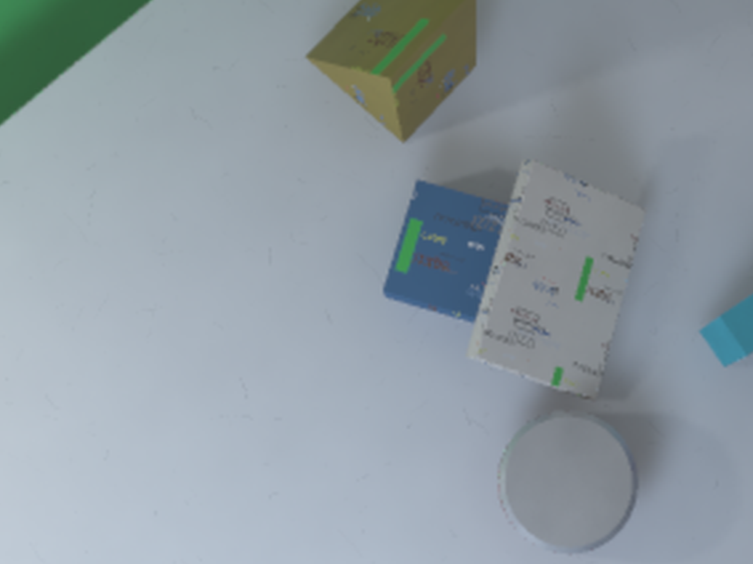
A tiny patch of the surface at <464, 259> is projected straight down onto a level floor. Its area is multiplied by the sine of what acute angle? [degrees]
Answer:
90
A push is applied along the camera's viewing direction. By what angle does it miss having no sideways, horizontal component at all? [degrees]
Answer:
9
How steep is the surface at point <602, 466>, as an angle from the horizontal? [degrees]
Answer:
0
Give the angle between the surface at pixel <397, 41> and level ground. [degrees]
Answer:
59
